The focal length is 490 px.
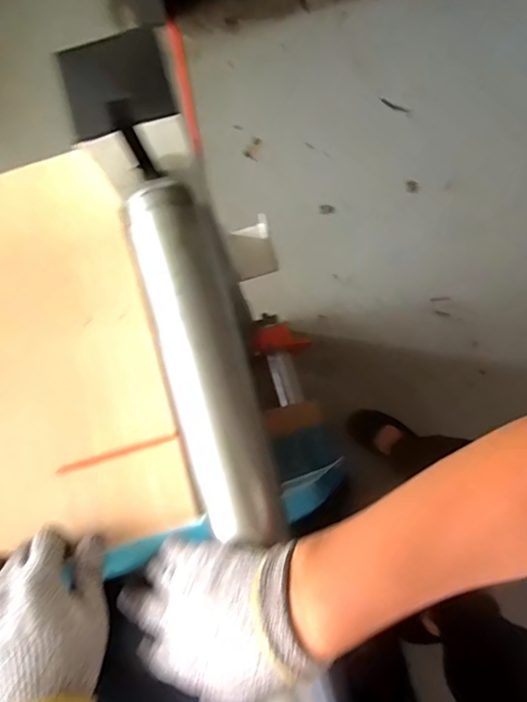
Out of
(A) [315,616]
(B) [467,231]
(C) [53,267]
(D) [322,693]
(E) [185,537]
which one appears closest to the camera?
(A) [315,616]

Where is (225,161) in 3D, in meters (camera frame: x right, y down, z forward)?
(-0.110, -0.545, 1.398)

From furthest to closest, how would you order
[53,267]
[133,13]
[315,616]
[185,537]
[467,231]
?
[133,13] > [467,231] > [53,267] > [185,537] > [315,616]

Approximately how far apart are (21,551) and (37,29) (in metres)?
1.823

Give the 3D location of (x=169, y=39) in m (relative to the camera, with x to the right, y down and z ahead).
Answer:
(-0.292, -0.973, 1.516)

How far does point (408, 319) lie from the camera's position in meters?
1.315

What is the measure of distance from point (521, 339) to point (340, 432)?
58.3 centimetres

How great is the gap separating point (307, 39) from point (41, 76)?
2.914 ft

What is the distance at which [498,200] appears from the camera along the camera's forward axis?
1.454 meters

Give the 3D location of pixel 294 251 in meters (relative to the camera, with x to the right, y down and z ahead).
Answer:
(0.086, -0.275, 1.338)

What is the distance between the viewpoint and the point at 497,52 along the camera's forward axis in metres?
1.536

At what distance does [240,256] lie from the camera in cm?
72.2

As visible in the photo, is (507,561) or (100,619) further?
(100,619)

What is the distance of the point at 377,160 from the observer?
1.414 m

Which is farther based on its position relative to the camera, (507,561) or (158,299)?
(158,299)

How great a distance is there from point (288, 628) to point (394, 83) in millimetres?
1567

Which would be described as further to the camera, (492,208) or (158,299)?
(492,208)

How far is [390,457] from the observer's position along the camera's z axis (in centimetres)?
117.0

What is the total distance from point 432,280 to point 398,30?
770 mm

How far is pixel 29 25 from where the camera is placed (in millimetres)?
1605

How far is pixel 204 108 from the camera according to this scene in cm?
142.5

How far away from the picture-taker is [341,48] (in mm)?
1434

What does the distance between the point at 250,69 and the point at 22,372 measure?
1330mm
